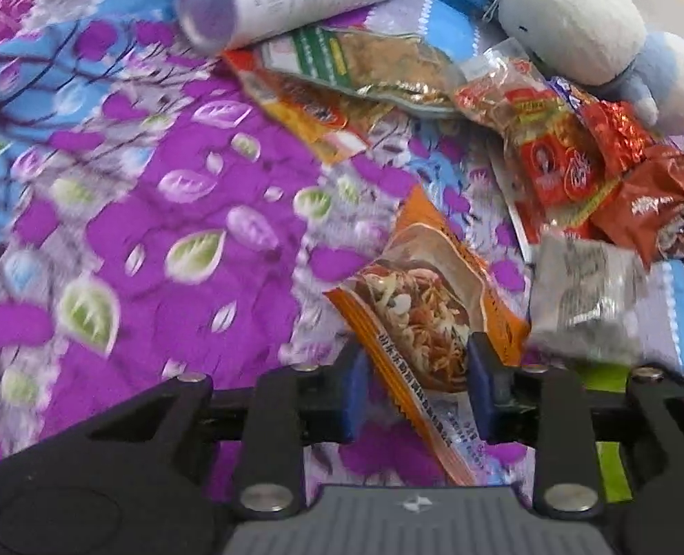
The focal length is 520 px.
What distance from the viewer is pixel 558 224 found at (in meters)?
0.293

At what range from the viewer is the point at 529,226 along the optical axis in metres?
0.292

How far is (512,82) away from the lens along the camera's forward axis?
0.291m

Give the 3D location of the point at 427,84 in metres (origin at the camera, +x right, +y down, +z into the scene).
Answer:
(0.053, -0.123, 0.309)

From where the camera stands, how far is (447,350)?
0.150 meters

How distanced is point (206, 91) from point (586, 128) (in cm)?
24.7

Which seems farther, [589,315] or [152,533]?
[589,315]

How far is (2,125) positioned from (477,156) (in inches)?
10.94

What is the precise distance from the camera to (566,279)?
242 millimetres

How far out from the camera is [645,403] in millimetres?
83

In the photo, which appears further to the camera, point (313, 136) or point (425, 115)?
point (425, 115)

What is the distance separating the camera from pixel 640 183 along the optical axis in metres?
0.316

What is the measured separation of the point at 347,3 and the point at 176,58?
0.134 meters

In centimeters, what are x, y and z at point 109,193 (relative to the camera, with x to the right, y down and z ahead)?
(-9.4, -3.1, 19.2)

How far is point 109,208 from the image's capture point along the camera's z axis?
188 mm

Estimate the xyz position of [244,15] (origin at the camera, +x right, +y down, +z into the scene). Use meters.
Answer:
(-0.057, -0.139, 0.251)

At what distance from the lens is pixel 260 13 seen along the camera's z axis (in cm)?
26.1

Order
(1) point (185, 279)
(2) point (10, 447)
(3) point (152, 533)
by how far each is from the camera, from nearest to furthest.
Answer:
(3) point (152, 533), (2) point (10, 447), (1) point (185, 279)

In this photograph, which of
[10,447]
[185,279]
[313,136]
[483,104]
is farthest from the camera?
[483,104]

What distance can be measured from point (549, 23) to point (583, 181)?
0.523 ft

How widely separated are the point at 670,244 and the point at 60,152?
1.244ft

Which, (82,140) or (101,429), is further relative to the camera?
(82,140)

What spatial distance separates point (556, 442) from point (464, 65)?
29.9 cm
